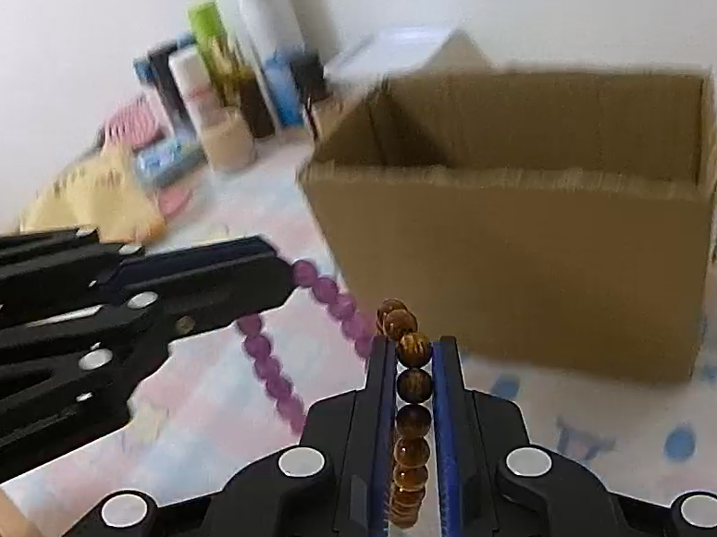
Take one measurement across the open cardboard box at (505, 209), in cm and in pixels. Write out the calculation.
Real size ≈ 14.7 cm
Edge pixels: (500, 360), (511, 69)
Size in pixels = sqrt((511 - 500)^2 + (360 - 69)^2) = 291 px
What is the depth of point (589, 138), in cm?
28.0
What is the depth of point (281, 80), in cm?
54.0
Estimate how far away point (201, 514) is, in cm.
7.3
